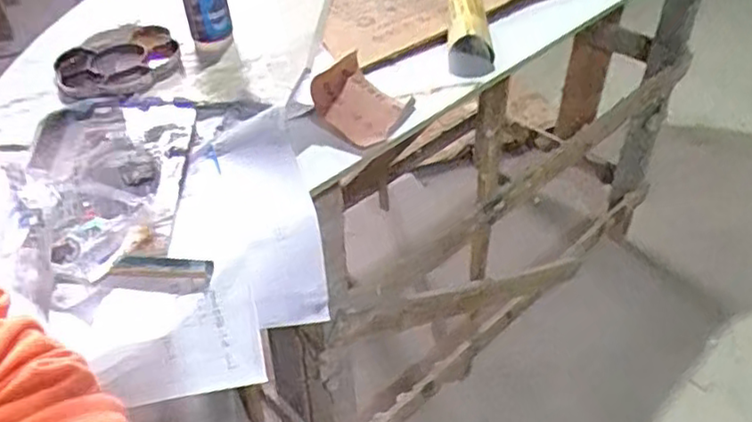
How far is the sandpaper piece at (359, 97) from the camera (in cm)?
80.8
